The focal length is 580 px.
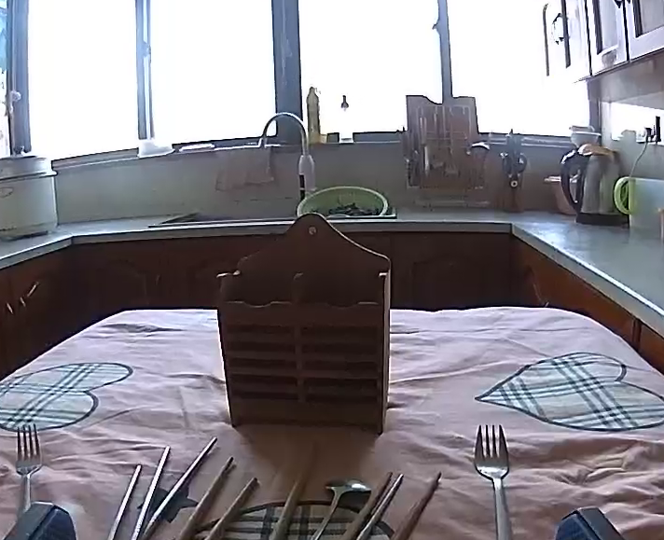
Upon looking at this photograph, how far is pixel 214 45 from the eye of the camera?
94.39 inches

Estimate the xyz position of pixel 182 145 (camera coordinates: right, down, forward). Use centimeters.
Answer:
(-64.5, -55.1, 240.8)

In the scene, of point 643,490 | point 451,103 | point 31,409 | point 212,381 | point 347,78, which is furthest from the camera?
point 347,78

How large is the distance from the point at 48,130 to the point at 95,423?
2469 mm

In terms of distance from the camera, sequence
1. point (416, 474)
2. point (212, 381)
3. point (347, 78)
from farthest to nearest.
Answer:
point (347, 78), point (212, 381), point (416, 474)

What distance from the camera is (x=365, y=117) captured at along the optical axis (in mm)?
2346

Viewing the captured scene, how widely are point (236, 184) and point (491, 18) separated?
131.1cm

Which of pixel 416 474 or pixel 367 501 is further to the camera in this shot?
pixel 416 474

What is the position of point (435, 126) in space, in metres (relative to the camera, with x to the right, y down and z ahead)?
(0.370, -0.522, 2.005)

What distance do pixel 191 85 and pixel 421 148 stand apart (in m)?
1.098

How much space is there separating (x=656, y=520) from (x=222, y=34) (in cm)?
251.2

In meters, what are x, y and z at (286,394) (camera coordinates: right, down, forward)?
(-0.040, 0.110, 0.499)

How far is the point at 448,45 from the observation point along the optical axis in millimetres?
2300

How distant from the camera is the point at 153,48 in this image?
2422mm

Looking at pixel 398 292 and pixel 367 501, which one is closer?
pixel 367 501

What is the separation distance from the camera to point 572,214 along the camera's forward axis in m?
1.907

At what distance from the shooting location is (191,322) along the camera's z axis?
84.3 centimetres

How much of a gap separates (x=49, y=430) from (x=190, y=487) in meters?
0.187

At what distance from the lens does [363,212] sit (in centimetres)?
198.3

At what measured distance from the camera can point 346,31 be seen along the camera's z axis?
2337 millimetres

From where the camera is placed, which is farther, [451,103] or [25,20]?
[25,20]

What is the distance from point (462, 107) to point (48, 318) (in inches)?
64.86

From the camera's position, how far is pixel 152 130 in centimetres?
247.7
